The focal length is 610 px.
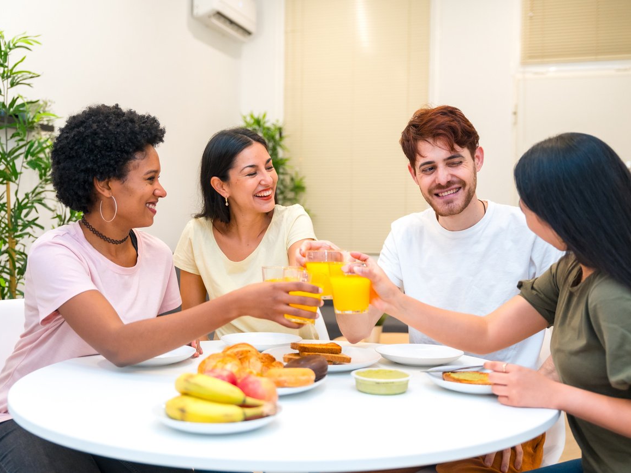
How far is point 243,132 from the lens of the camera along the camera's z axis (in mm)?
2509

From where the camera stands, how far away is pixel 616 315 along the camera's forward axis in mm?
1107

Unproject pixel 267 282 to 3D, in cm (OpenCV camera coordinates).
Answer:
(-11, 11, 138)

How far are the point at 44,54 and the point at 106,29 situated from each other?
0.68 metres

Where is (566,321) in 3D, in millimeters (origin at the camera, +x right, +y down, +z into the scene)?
(543, 183, 1308)

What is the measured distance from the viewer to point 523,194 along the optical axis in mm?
1280

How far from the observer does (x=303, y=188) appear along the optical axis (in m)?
5.92

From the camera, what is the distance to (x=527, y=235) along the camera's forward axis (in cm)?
202

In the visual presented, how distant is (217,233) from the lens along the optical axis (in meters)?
2.47

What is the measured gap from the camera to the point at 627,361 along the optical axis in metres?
1.08

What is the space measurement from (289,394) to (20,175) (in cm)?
273

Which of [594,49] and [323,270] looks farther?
[594,49]

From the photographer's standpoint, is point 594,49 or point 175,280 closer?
point 175,280

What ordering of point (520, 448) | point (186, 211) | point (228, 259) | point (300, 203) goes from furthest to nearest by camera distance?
point (300, 203)
point (186, 211)
point (228, 259)
point (520, 448)

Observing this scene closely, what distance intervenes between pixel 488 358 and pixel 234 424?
1224mm

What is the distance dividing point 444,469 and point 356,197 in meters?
4.52

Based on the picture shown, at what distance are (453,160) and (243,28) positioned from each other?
4349mm

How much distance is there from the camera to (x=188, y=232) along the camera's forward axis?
247 cm

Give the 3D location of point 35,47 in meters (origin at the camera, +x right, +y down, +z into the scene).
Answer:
(-1.64, -1.11, 3.57)

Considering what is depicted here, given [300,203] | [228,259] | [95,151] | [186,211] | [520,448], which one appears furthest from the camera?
[300,203]

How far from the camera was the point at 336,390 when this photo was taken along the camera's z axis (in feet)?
4.31

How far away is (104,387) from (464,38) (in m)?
5.00

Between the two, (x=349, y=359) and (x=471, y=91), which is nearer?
(x=349, y=359)
